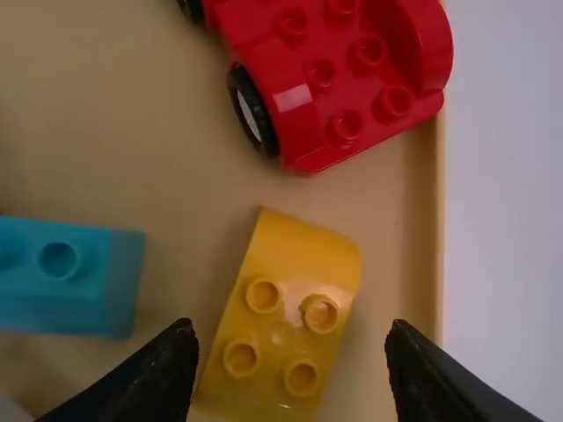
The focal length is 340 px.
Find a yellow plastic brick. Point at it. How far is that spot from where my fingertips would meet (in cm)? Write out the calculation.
Where the fingertips would meet: pixel (290, 338), depth ≈ 9.5 cm
Yellow plastic brick: pixel (281, 331), depth ≈ 9.2 cm
Ahead = object depth − fingertip depth = 9.2 − 9.5 = -0.3 cm
Right of the fingertips ≈ -0.2 cm
Down from the fingertips ≈ -0.3 cm
Straight-line distance = √(ahead² + right² + down²) = √((-0.3)² + (-0.2)² + (-0.3)²) = 0.5 cm
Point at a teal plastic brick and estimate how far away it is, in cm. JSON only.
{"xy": [74, 277], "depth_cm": 7.6}
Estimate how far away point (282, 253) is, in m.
0.095
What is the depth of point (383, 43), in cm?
9.8
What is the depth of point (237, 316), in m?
0.091
